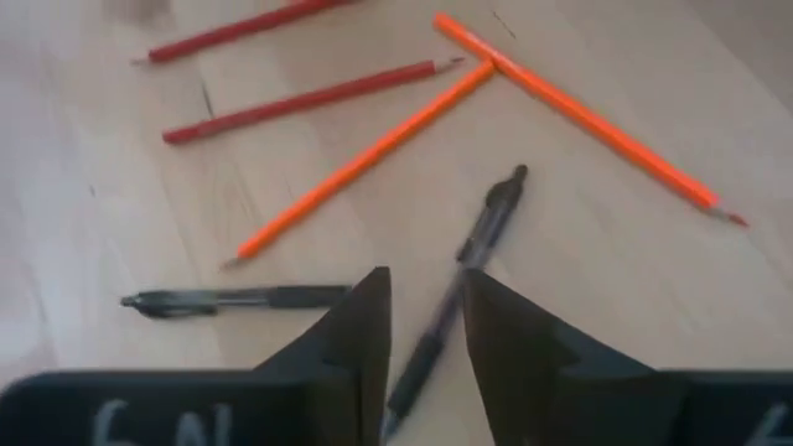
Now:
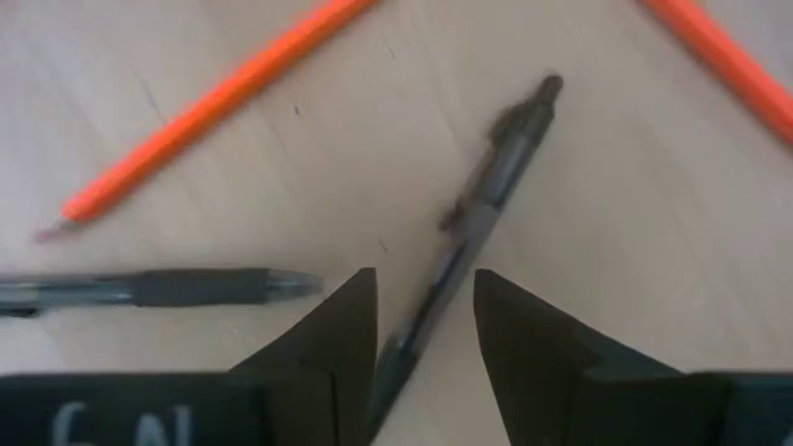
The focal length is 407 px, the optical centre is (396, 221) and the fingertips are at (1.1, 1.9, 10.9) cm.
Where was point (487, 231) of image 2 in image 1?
[485, 261]
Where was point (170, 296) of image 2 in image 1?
[291, 300]
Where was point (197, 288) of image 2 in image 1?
[307, 295]
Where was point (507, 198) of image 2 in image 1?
[497, 241]
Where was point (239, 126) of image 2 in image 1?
[334, 206]
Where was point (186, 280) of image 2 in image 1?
[301, 291]
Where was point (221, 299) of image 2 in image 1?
[319, 303]
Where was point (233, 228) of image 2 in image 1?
[329, 262]
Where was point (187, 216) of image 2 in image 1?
[304, 255]
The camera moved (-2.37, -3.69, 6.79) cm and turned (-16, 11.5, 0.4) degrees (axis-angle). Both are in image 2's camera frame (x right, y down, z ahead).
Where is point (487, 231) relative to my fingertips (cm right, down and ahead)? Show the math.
In image 1: (485, 261)
Lens distortion: small
Without the rotation = (485, 261) rotated by (16, -11.5, -0.4) degrees = (402, 146)
Shift in x = 402 − 487 = -85 px
Pixels from centre = 402 − 396 = 6 px
Depth = (focal length × move right − pixels from centre × move ahead) / shift = (407 × (-2.37) − 6 × 6.79) / (-85) = (-964.59 − 40.74) / (-85) = -1005.33 / (-85) = 11.8 cm
Right of the camera = (x − centre x) × depth / focal length = (487 − 396) × 11.8 / 407 = 2.6 cm
Down from the camera = (y − centre y) × depth / focal length = (231 − 221) × 11.8 / 407 = 0.3 cm
Offset = (right, down, depth) − fingertips = (2.6, 0.3, 11.8) − (1.1, 1.9, 10.9) = (1.5, -1.6, 0.9) cm
If I closed now, would that point be between the fingertips? maybe
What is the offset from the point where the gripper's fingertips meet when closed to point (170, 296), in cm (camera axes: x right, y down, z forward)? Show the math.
In image 1: (291, 300)
Lens distortion: small
Without the rotation = (291, 300) rotated by (16, -11.5, -0.4) degrees = (200, 188)
Shift in y = 188 − 296 = -108 px
Pixels from centre = 188 − 221 = -33 px
Depth = (focal length × move down − pixels from centre × move ahead) / shift = (407 × (-3.69) − (-33) × 6.79) / (-108) = (-1501.83 − (-224.07)) / (-108) = -1277.76 / (-108) = 11.8 cm
Right of the camera = (x − centre x) × depth / focal length = (170 − 396) × 11.8 / 407 = -6.6 cm
Down from the camera = (y − centre y) × depth / focal length = (296 − 221) × 11.8 / 407 = 2.2 cm
Offset = (right, down, depth) − fingertips = (-6.6, 2.2, 11.8) − (1.1, 1.9, 10.9) = (-7.7, 0.3, 0.9) cm
If I closed now, would that point be between the fingertips? no
